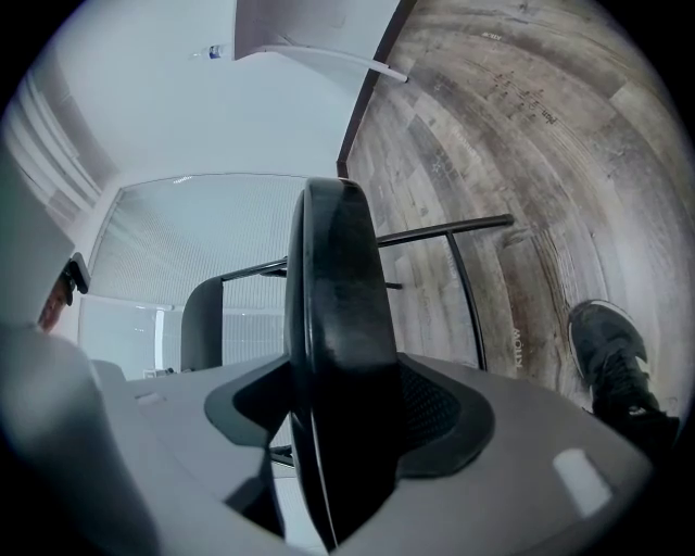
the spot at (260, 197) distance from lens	108.7cm
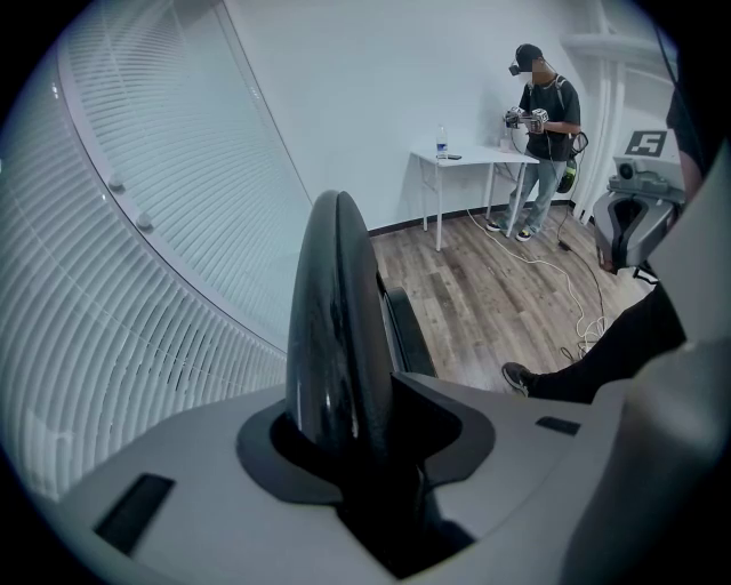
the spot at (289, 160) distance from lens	98.9cm
